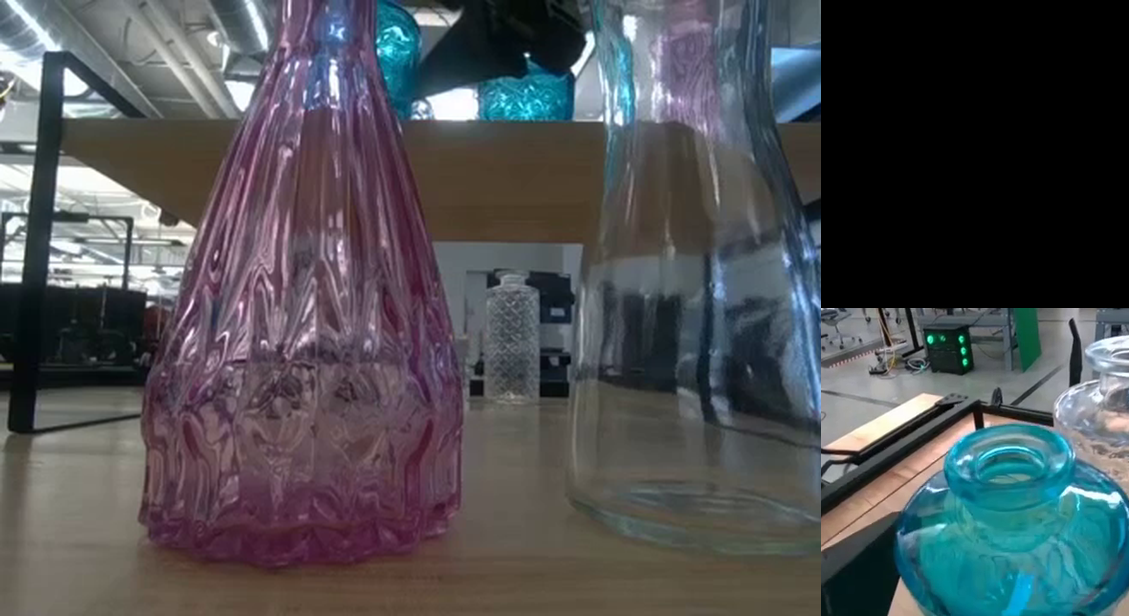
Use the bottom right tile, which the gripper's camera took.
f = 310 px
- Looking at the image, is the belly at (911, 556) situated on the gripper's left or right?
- Left
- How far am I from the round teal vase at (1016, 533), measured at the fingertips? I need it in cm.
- 3.3cm
